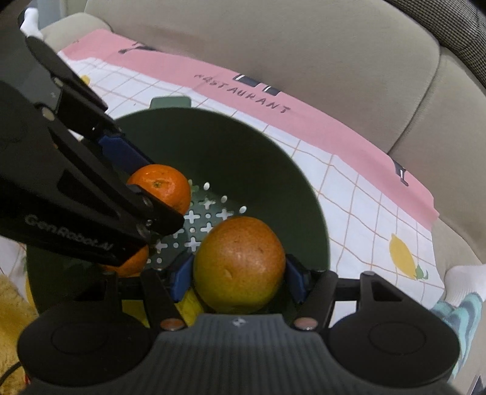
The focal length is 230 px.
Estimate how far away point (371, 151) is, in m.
0.319
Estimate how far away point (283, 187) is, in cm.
16.7
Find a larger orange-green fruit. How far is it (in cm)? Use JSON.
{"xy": [240, 264], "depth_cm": 11.1}
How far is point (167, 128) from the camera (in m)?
0.168
